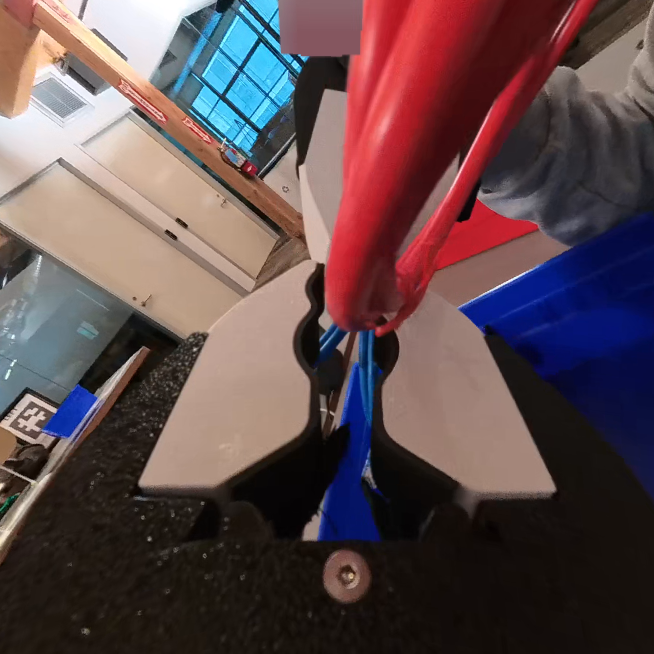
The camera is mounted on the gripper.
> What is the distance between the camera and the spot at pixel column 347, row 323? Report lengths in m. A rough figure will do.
0.08
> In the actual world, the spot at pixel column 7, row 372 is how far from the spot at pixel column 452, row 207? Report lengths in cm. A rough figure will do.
410
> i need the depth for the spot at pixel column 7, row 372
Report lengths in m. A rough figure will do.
3.32
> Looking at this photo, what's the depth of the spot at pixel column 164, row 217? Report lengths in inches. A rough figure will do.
183
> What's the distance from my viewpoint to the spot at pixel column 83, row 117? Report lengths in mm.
4392
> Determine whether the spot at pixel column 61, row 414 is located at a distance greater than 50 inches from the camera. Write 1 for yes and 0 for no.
1
